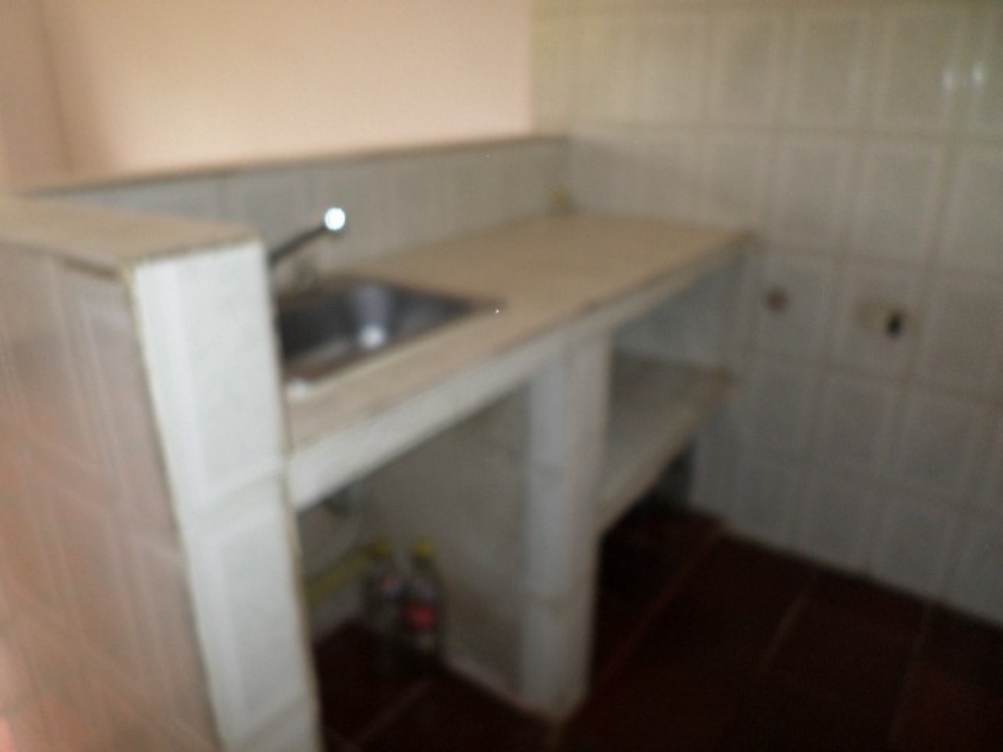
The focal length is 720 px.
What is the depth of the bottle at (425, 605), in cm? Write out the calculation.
Endpoints: (422, 540), (422, 668)
Real span ~ 30.5 cm
Span in pixels = 668 - 540 = 128 px
Depth = focal length * real span / span in pixels = 720 * 30.5 / 128 = 171.6 cm
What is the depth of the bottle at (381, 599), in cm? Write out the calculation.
Endpoints: (383, 542), (378, 672)
Real span ~ 31.2 cm
Span in pixels = sqrt((383 - 378)**2 + (672 - 542)**2) = 130 px
Depth = focal length * real span / span in pixels = 720 * 31.2 / 130 = 172.8 cm
